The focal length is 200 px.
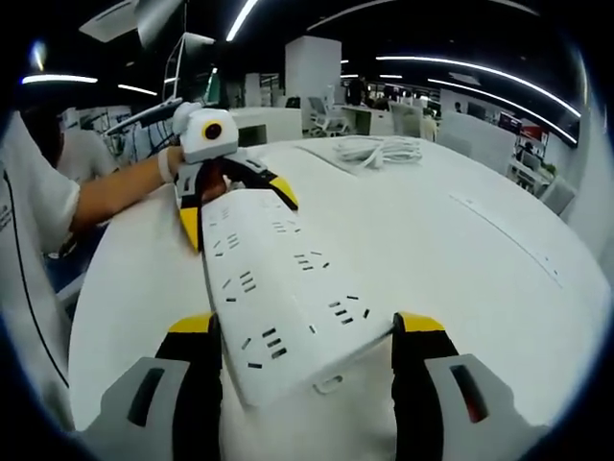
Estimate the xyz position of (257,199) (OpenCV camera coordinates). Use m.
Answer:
(-0.053, -0.034, 0.211)

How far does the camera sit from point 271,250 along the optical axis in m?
0.15

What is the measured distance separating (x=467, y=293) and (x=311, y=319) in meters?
0.16

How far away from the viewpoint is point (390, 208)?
26.4 cm

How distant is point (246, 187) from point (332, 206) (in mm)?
115

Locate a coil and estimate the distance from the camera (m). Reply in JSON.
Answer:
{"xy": [379, 149], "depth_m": 0.369}

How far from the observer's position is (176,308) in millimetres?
137

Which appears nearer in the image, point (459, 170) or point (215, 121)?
point (215, 121)

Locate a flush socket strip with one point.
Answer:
(522, 240)

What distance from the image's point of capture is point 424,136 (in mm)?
1487

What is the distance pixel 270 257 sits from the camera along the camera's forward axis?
14.0 cm

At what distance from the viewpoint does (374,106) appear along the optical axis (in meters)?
3.30

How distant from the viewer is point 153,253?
186 mm

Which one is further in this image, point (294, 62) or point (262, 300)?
point (294, 62)

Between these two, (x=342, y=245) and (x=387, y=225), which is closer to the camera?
(x=342, y=245)

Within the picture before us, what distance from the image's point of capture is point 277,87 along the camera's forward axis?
4.18 meters

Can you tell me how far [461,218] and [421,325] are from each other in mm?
257

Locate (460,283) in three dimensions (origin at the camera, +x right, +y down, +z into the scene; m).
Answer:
(0.153, 0.053, 0.155)

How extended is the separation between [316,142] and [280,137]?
65.41 inches
